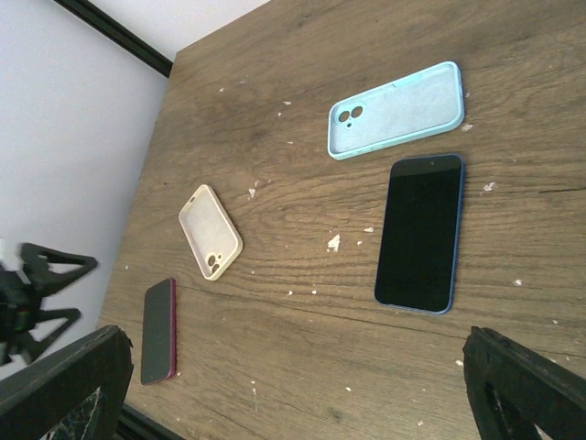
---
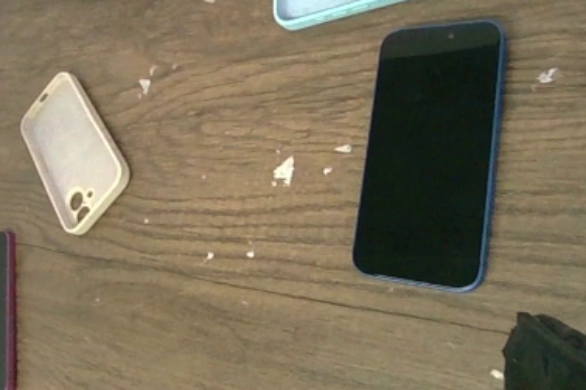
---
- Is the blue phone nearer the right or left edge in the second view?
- right
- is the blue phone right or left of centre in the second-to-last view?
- right
